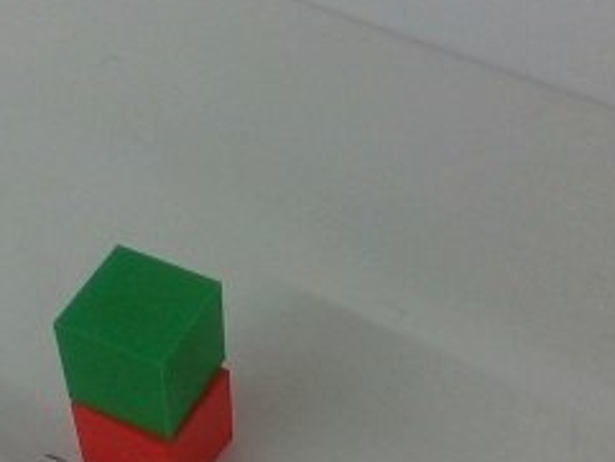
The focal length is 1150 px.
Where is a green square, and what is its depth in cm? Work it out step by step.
Position in the image: (139, 325)
Edge pixels: (67, 308), (215, 370)
Size in the image = √((215 − 67)² + (370 − 308)²) = 160 px
True size ≈ 6.8 cm
Distance from the camera = focal length × true size / size in the image = 1150 × 6.8 / 160 = 48.9 cm
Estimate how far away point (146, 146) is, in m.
0.675
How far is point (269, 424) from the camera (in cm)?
54.2
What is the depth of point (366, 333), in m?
0.579
